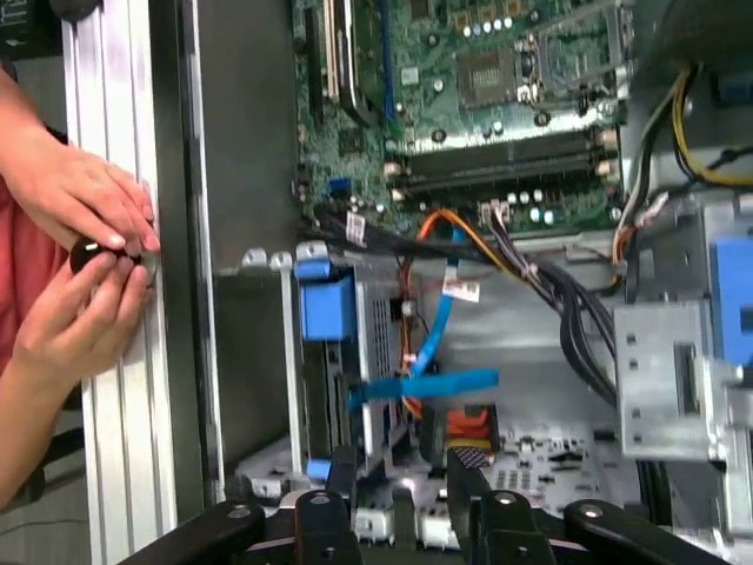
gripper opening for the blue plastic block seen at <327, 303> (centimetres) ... 2.8
